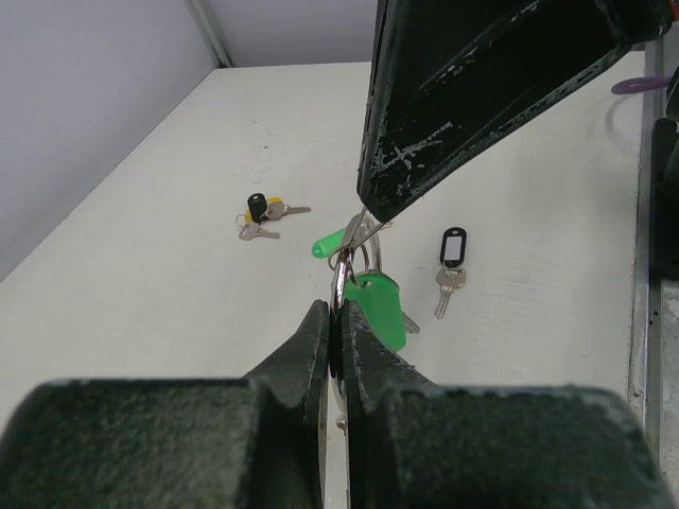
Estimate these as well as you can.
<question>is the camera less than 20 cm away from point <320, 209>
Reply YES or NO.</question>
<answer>NO</answer>
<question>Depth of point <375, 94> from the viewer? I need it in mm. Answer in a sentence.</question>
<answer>The z-distance from the camera to point <375, 94> is 121 mm.</answer>
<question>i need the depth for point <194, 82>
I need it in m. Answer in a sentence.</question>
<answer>In camera coordinates, point <194, 82> has a depth of 0.811 m.</answer>
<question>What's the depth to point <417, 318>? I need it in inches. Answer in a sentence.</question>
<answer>Seen from the camera, point <417, 318> lies at a depth of 14.1 in.</answer>
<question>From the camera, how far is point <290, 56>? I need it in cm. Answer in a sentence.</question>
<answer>Looking through the camera, point <290, 56> is about 78.8 cm away.</answer>
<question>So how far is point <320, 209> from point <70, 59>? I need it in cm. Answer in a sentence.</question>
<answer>Measured in 3D, the distance from point <320, 209> to point <70, 59> is 46.3 cm.</answer>
